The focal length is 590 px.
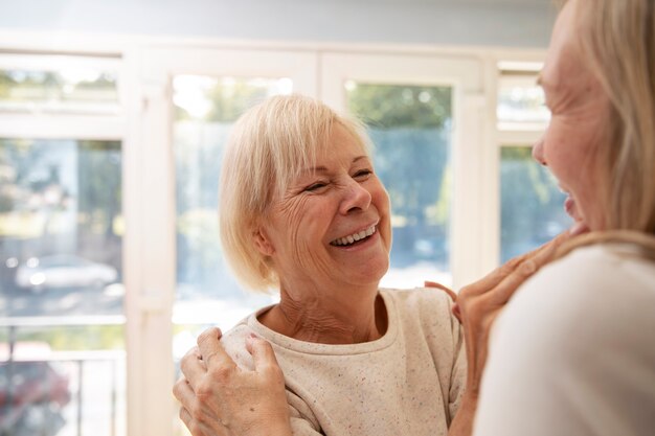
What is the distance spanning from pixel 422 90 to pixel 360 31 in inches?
20.3

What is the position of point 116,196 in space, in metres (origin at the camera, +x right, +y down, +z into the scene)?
(-1.23, -0.13, 3.47)

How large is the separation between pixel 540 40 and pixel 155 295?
281 centimetres

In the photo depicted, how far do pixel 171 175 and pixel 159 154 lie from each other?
134 millimetres

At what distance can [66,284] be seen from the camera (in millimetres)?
3457

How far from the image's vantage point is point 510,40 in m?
3.69

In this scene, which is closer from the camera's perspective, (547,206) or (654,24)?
(654,24)

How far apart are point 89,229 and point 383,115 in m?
1.87

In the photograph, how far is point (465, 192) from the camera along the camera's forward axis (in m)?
3.67

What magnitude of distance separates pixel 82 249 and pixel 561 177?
3297 mm

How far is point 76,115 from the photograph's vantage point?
3363 millimetres

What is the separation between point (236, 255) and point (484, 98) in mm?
2671

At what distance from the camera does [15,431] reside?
11.2 feet

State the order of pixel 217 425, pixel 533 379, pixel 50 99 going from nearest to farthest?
pixel 533 379, pixel 217 425, pixel 50 99

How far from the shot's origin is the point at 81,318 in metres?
3.46

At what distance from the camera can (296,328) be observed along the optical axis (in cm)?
128

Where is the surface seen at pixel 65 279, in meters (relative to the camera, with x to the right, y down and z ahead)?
(-1.53, 0.36, 3.46)

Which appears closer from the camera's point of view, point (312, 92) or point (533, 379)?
point (533, 379)

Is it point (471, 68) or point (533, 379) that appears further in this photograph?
point (471, 68)

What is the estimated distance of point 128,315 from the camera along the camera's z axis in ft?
11.1

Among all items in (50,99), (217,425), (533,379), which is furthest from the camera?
(50,99)

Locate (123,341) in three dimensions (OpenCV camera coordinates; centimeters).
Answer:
(-119, 72, 347)

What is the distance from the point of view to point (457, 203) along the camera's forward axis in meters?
3.67
